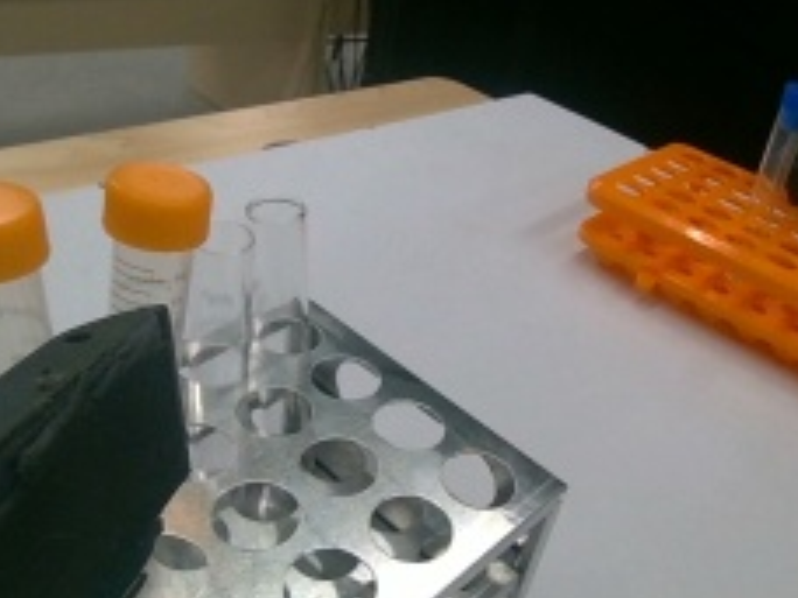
Please report the distance between the lens and the orange cap at (159, 194).
Answer: 15.0 cm
Not the length, the width: how wide is the orange cap at (159, 194)?
Answer: 2.0 cm
